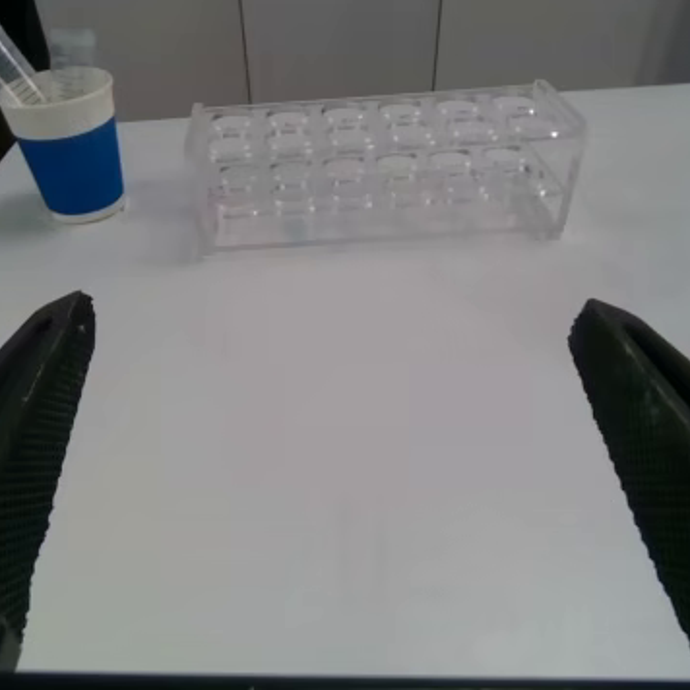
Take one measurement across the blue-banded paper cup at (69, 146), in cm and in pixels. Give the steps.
Real size ≈ 8.8 cm
Opposite edges: (57, 101), (89, 221)
Size in the image = √((89 - 57)² + (221 - 101)²) = 124 px
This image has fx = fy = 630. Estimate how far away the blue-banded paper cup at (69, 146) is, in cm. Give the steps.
Distance = focal length · real size / size in the image = 630 · 8.8 / 124 = 44.7 cm
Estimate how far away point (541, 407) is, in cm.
29.5
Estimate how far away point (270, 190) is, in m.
0.394
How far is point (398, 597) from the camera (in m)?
0.230
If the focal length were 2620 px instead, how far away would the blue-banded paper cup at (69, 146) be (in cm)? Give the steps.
Distance = focal length · real size / size in the image = 2620 · 8.8 / 124 = 185.9 cm
